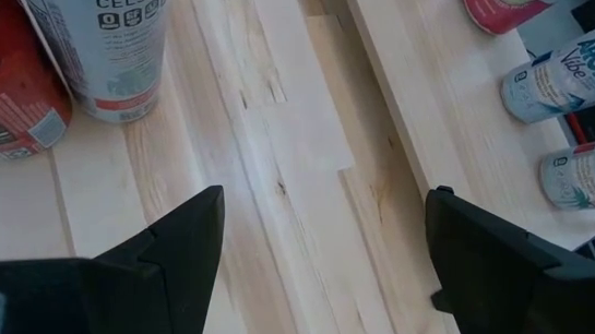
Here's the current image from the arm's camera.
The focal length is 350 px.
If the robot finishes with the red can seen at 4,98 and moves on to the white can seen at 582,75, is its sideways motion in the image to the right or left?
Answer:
right
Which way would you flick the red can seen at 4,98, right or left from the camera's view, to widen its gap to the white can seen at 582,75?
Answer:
left
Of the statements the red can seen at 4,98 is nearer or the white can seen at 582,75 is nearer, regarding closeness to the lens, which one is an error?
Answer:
the white can is nearer
